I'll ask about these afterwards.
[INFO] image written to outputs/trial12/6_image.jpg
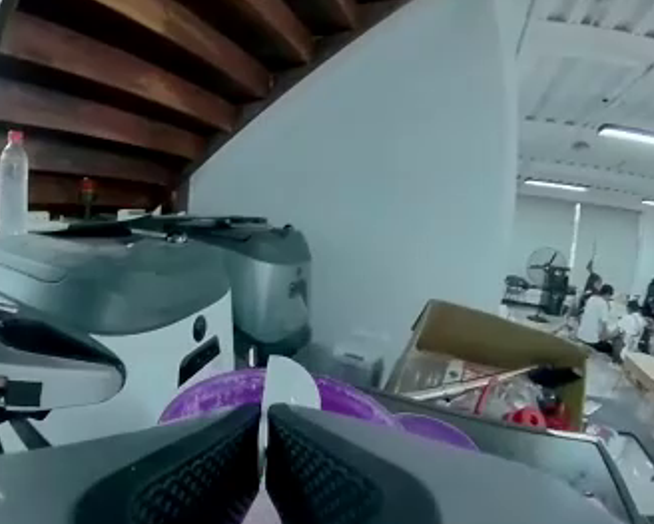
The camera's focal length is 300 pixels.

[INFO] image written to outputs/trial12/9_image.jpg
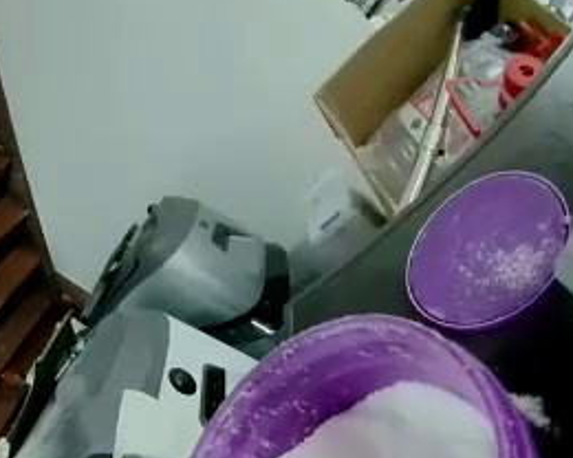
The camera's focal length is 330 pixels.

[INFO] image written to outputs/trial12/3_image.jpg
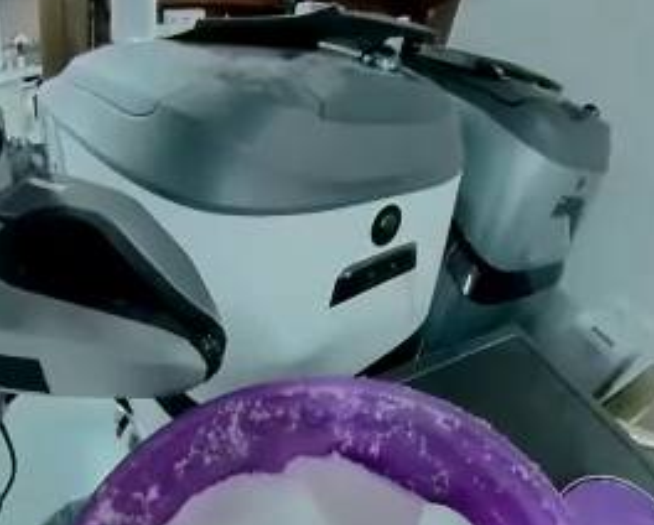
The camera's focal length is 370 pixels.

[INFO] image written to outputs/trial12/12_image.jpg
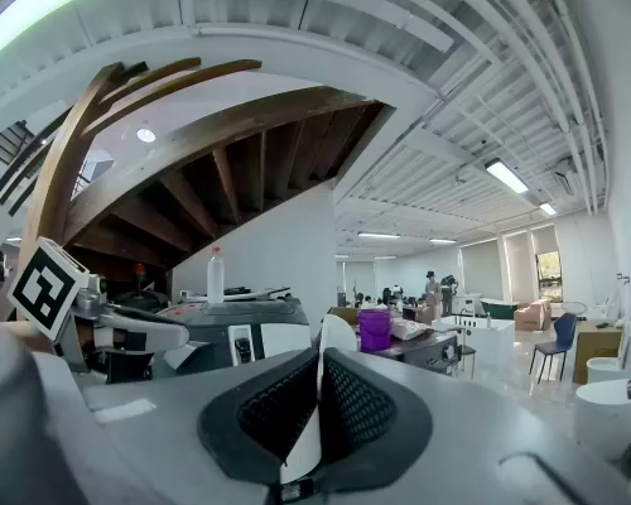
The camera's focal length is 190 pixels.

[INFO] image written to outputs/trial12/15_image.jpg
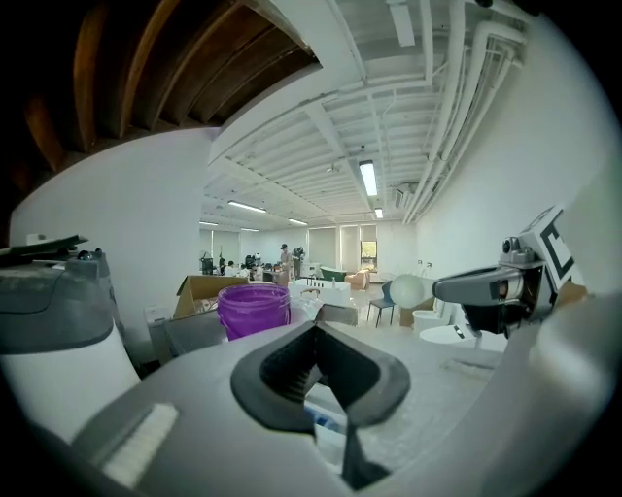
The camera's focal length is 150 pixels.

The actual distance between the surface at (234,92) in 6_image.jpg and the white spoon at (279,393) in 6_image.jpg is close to 1.6 meters.
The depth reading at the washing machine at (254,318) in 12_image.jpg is 0.7 meters.
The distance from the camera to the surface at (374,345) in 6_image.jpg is 1.1 meters.
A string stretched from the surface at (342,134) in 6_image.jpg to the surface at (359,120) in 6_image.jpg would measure 0.1 meters.
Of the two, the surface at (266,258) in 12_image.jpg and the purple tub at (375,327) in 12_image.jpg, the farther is the surface at (266,258) in 12_image.jpg.
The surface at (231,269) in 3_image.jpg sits 0.4 meters from the camera.
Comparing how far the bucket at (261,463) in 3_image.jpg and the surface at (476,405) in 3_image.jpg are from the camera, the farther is the surface at (476,405) in 3_image.jpg.
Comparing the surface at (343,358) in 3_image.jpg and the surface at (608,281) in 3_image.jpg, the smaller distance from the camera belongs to the surface at (343,358) in 3_image.jpg.
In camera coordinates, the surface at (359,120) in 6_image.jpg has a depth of 1.4 meters.
